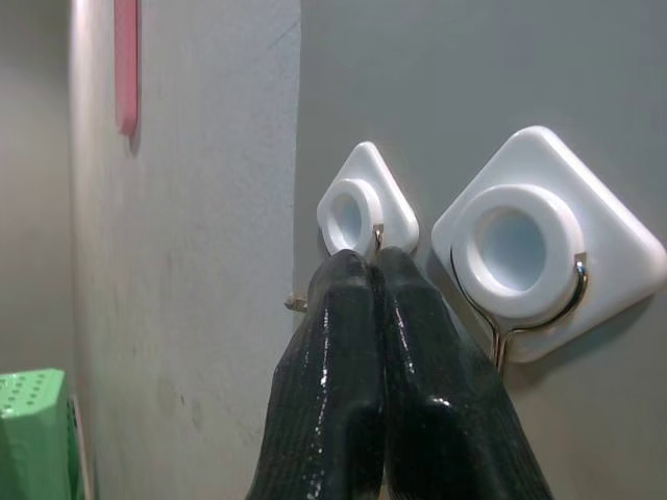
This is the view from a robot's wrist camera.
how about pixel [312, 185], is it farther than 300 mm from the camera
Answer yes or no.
no

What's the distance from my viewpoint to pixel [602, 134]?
I'd estimate 82 mm.

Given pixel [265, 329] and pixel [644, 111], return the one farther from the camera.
Pixel [265, 329] lies farther out.

